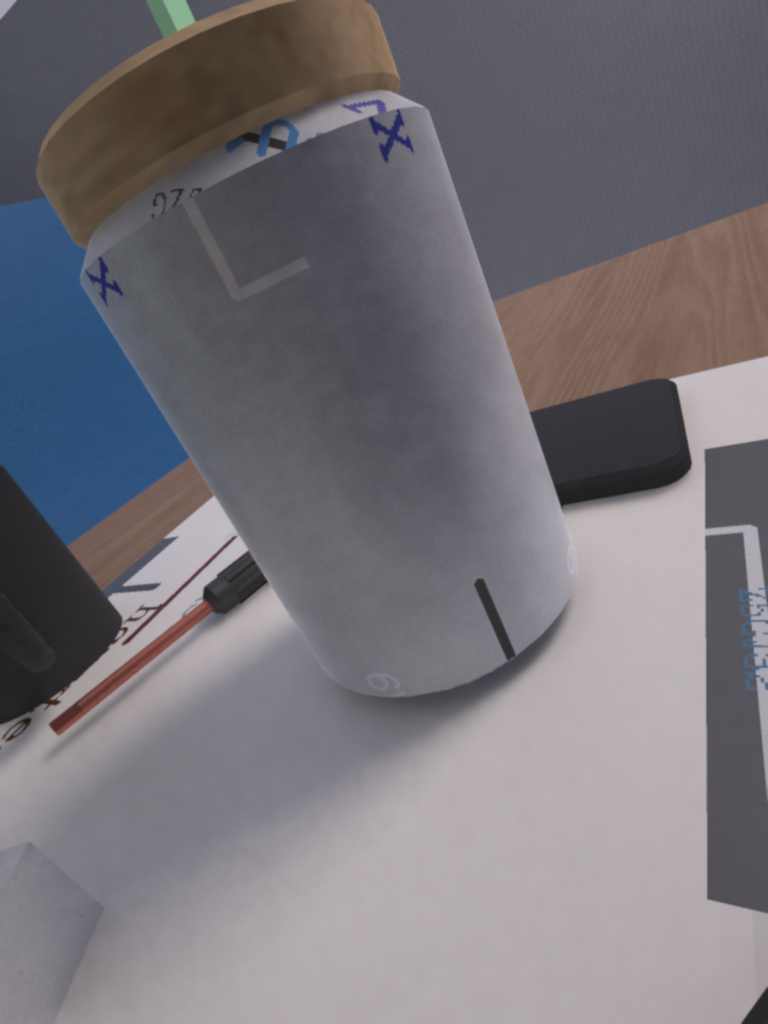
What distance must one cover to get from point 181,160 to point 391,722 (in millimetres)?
122

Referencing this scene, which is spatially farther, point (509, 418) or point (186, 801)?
point (186, 801)

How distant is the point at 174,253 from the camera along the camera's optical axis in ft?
0.30

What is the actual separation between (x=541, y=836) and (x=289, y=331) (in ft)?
0.32

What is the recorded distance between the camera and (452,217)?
0.11 meters

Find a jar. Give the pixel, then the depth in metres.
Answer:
(320, 336), 0.096 metres

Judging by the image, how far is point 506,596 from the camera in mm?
125

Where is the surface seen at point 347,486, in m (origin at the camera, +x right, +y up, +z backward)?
(-0.007, 0.005, -0.108)

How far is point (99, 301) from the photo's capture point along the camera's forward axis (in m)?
0.11

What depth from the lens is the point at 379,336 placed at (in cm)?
9.9

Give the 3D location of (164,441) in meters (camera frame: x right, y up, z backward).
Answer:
(-0.276, 0.089, -0.701)

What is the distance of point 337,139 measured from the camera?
8.8cm

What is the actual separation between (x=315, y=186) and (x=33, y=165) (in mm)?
4134

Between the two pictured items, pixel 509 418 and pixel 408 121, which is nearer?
pixel 408 121

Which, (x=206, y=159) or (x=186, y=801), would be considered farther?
(x=186, y=801)

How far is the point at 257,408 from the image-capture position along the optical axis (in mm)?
102

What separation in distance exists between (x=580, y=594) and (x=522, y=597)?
1.15 inches

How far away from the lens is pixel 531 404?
28.7cm
